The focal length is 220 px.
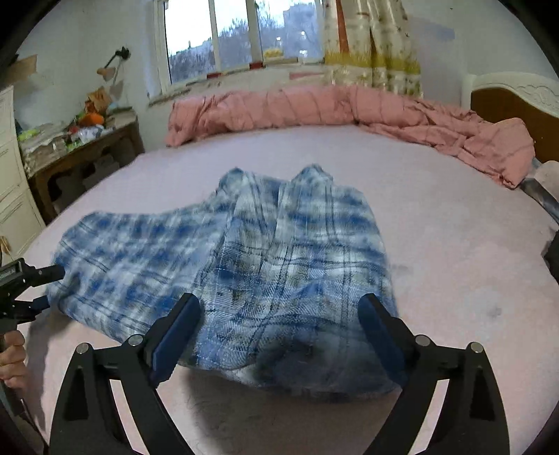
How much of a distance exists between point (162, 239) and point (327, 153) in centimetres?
43.8

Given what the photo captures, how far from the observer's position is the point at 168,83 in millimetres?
1156

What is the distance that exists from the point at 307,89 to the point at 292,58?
0.374 meters

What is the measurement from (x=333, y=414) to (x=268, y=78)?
1364 millimetres

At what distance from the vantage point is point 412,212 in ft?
0.873

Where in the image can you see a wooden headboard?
(517, 105)

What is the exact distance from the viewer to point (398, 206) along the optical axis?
281 mm

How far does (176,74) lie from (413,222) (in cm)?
174.1

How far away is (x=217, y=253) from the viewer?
6.35 inches

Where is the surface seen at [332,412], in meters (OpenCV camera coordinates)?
(0.033, 0.109, 0.096)

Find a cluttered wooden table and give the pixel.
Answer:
(80, 147)

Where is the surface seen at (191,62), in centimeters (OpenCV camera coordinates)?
(-62.0, -122.9, 106.0)

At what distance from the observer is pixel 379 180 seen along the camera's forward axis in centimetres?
35.9

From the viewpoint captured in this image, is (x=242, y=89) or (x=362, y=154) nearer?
(x=362, y=154)

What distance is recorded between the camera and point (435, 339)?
0.120m

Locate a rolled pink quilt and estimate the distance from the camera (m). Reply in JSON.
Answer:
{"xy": [335, 109], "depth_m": 0.818}

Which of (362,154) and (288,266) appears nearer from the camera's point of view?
(288,266)

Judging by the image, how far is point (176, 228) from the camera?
0.763ft

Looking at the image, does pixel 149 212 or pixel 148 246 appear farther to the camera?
pixel 149 212

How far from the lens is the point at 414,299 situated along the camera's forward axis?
6.10 inches
